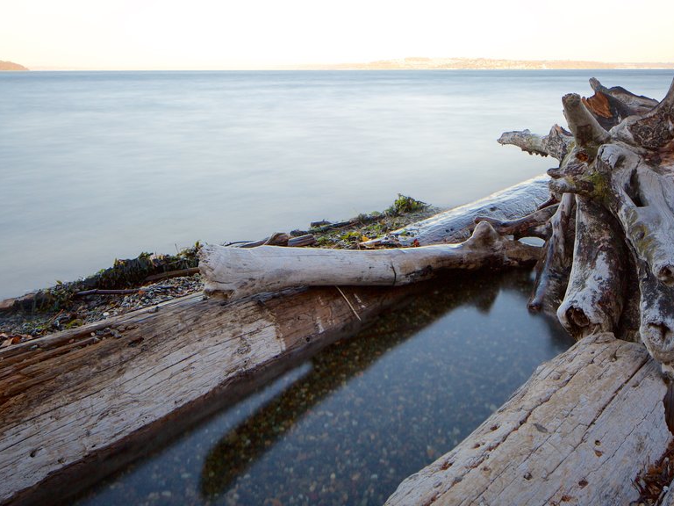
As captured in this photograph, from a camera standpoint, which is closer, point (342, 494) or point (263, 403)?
point (342, 494)

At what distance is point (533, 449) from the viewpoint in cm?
232

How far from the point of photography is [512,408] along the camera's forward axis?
8.85 feet

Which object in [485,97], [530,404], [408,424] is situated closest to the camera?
[530,404]

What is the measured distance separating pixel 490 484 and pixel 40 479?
7.41 ft

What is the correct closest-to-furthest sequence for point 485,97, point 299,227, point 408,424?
point 408,424, point 299,227, point 485,97

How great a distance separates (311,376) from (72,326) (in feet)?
6.67

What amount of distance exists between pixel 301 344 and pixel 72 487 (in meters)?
1.67

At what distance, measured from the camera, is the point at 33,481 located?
9.18ft

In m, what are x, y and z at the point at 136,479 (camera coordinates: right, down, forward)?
(-1.10, 1.25, 2.99)

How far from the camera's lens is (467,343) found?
14.1 feet

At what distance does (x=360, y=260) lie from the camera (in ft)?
14.4

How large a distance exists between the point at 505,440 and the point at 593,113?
13.1 ft

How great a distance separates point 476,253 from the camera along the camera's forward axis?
529 cm

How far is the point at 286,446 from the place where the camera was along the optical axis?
10.5 ft

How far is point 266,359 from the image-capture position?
3.77m

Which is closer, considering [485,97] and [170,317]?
[170,317]

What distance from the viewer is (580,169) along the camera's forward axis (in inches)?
172

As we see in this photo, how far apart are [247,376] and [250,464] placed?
72cm

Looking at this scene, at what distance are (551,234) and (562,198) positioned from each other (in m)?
0.48

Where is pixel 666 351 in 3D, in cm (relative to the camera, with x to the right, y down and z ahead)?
(180, 54, 275)

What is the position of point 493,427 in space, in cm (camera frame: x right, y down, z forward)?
(78, 87, 256)
